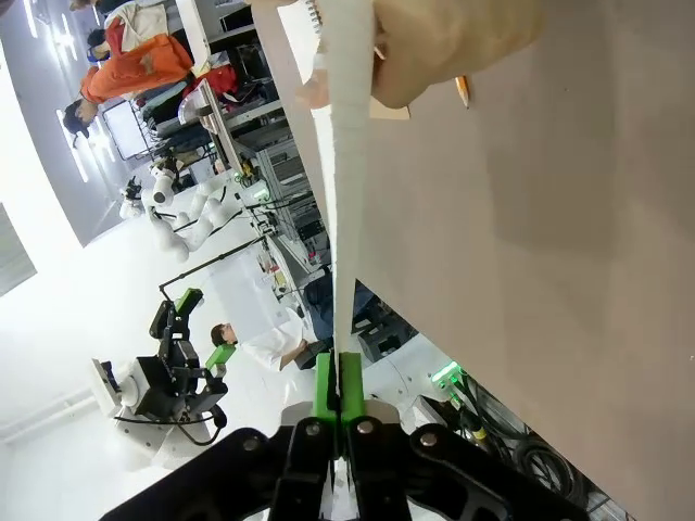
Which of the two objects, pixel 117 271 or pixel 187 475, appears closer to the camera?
pixel 187 475

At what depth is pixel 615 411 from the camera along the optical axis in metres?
0.26

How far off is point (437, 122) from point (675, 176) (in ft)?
0.71

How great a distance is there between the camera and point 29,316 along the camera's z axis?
312.9 centimetres

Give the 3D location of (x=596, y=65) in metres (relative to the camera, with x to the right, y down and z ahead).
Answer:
(0.134, -0.110, 0.162)

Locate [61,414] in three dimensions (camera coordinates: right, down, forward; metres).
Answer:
(-3.221, 1.629, 3.389)

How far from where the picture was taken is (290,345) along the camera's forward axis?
119.15 inches

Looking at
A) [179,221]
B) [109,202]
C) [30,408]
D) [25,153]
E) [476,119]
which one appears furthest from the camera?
[109,202]

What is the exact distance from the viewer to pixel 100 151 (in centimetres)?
433.1

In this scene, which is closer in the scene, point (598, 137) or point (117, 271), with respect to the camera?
point (598, 137)

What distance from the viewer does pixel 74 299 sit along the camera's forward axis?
3.29m

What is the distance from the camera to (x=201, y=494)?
0.245 feet

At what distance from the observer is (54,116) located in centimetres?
345.2

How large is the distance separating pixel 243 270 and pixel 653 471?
2894 millimetres

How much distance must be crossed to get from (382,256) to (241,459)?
21.68 inches

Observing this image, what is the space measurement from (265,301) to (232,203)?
2.982 feet

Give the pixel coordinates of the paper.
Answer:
(340, 217)

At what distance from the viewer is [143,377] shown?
427 millimetres
